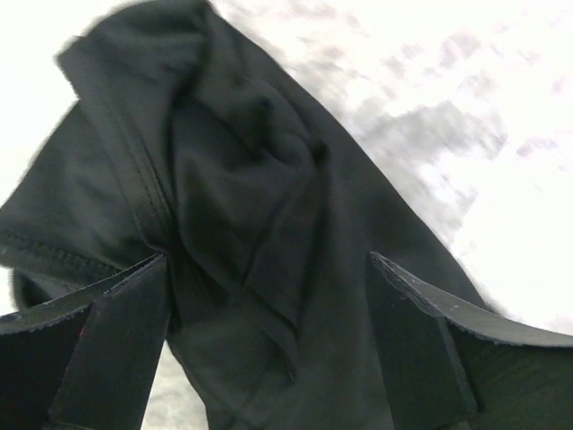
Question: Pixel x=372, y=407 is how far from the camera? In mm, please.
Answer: 215

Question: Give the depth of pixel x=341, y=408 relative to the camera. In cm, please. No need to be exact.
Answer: 20

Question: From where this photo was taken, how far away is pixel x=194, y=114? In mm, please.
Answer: 146

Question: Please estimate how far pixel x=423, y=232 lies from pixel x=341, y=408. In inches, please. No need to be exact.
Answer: 4

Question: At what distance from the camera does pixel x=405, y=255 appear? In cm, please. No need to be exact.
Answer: 20

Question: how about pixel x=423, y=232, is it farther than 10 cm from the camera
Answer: Yes

